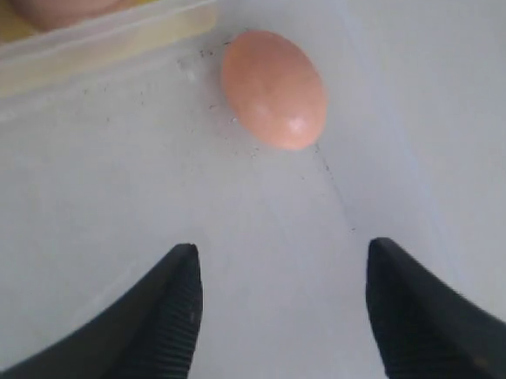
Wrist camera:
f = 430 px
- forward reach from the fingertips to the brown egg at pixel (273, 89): 7.1 centimeters.
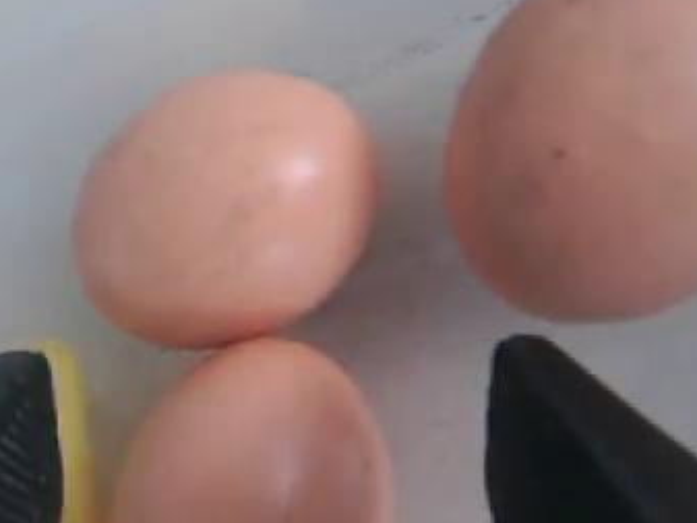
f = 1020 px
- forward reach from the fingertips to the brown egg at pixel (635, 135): 1.0 centimeters.
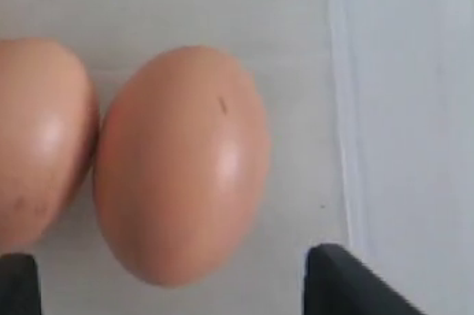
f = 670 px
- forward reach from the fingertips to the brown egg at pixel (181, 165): 3.4 centimeters.
